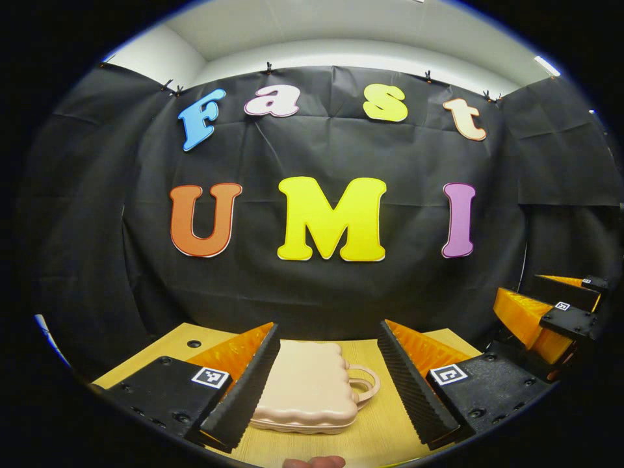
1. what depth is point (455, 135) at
Approximately 58.0cm
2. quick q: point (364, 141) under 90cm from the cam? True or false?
True
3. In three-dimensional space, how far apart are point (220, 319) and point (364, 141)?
Approximately 87.8cm
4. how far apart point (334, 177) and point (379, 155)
Approximately 18.0cm
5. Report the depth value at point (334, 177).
Approximately 62.6cm
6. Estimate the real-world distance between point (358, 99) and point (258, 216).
Approximately 62.5cm
